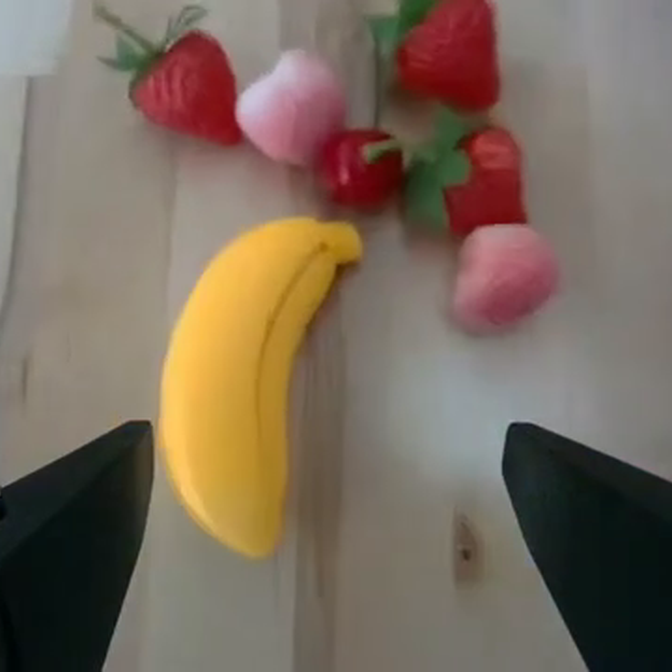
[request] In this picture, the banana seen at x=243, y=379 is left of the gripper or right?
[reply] left
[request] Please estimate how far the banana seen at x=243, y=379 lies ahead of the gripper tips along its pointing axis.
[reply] approx. 4.6cm
